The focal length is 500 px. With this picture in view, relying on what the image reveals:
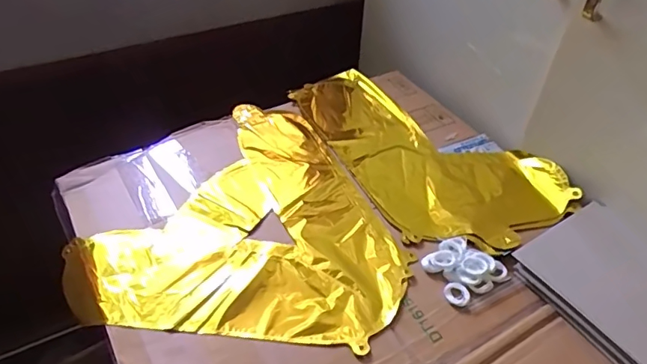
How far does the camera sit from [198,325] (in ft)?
1.660

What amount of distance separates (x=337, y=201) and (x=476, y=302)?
0.207 meters

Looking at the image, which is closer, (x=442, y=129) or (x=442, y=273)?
(x=442, y=273)

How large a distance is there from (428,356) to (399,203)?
207 millimetres

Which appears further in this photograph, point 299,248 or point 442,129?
point 442,129

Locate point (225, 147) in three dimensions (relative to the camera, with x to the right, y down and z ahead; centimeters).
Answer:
(-13.8, -4.9, 70.0)

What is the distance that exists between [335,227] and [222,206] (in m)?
0.143

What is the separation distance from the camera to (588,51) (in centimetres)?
58.6

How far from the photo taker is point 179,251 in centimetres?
56.8

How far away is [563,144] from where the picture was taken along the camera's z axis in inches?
25.56

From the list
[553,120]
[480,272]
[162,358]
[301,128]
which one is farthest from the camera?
[301,128]

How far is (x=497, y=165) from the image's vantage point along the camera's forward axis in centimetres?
70.6

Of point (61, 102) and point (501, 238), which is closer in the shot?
point (501, 238)

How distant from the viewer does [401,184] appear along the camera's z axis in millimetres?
661

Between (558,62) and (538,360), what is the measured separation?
357 mm

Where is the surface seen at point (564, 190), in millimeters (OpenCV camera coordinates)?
(316, 11, 650)

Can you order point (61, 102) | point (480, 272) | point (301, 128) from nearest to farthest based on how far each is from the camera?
point (480, 272), point (301, 128), point (61, 102)

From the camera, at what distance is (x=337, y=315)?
0.510m

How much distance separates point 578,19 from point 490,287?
0.325m

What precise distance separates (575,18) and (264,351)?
508mm

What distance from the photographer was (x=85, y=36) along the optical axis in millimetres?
1041

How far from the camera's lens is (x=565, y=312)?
0.535m

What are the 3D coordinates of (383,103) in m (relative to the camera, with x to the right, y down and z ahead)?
(0.098, -0.127, 0.807)
